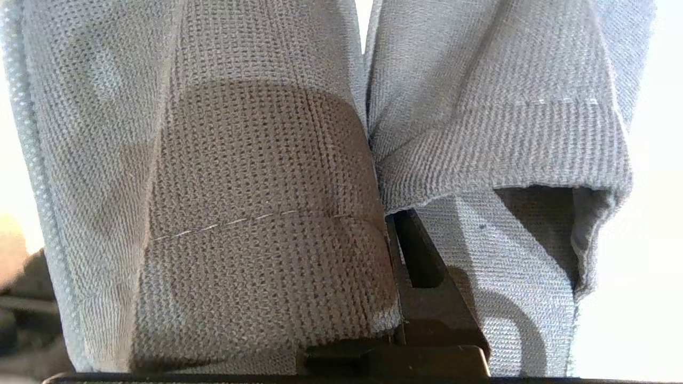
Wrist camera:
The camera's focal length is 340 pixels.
- Can you tell how far the spot at (21,220) is from the camera?
- 0.460 m
